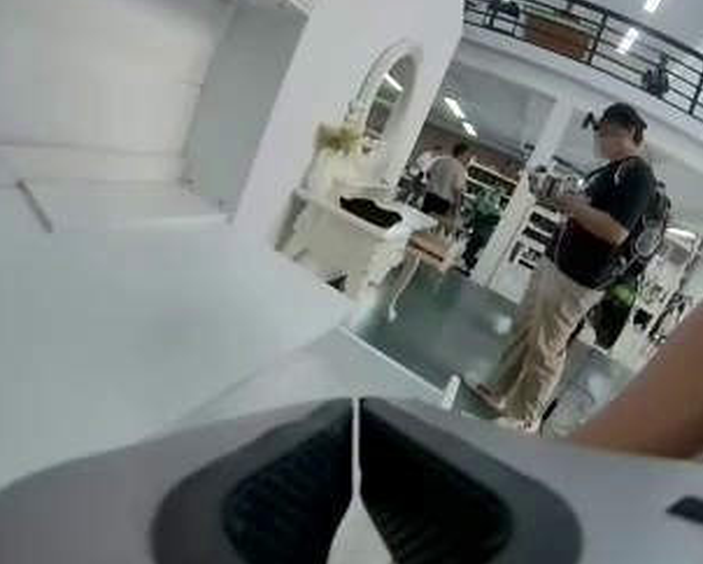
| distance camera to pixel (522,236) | 401cm |
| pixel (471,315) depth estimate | 325cm |
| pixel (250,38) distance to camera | 67cm |
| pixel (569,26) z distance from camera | 318cm |
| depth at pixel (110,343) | 36cm |
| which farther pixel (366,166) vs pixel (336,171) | pixel (366,166) |
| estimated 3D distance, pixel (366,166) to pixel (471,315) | 208cm |
